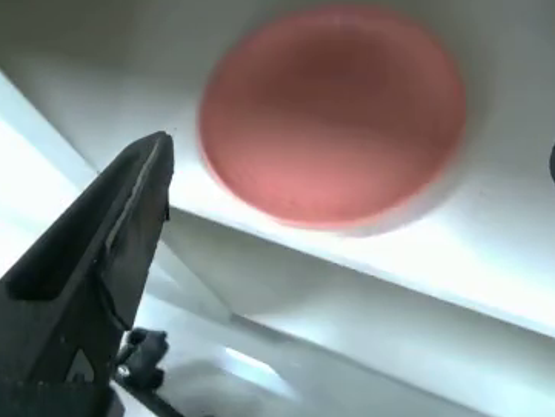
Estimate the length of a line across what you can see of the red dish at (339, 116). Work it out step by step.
Physical size ≈ 17.6 cm
Edges: (200, 116), (465, 116)
Size in the image = 465 - 200 = 265 px
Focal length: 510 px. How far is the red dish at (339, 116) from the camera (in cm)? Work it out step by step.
Distance from the camera = focal length * physical size / size in the image = 510 * 17.6 / 265 = 33.9 cm
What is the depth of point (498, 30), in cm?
37.7
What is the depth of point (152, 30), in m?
0.424
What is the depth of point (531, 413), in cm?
47.5
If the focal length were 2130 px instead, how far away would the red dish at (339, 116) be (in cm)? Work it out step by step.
Distance from the camera = focal length * physical size / size in the image = 2130 * 17.6 / 265 = 141.5 cm
